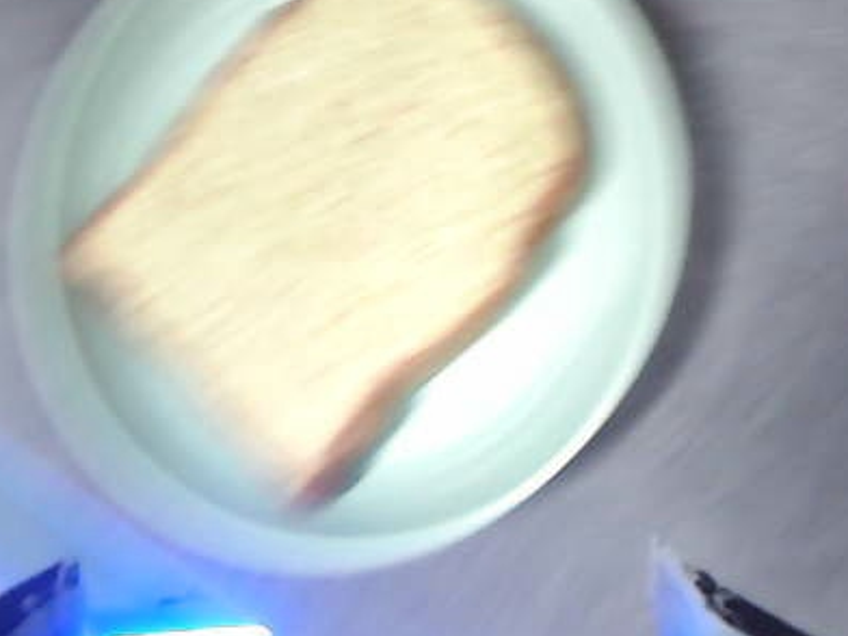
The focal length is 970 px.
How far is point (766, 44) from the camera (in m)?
0.261
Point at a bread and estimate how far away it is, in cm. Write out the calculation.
Position in the image: (351, 200)
Endpoints: (186, 379), (516, 19)
Size in the image = sqrt((516 - 186)^2 + (379 - 19)^2) = 488 px
Physical size ≈ 14.3 cm
Depth = focal length * physical size / size in the image = 970 * 14.3 / 488 = 28.4 cm
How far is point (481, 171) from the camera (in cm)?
27.0
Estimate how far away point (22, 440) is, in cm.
34.2
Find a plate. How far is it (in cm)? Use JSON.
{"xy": [520, 401], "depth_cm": 28.0}
